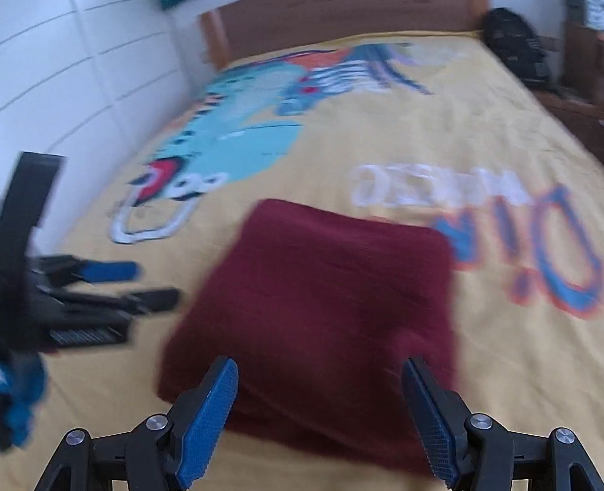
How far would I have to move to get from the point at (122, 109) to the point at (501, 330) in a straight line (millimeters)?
1703 millimeters
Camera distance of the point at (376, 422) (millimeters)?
178 millimeters
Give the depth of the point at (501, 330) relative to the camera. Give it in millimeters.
232 millimeters
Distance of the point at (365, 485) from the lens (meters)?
0.174 meters
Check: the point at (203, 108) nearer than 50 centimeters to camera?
no
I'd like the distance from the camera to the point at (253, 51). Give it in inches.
58.4 inches
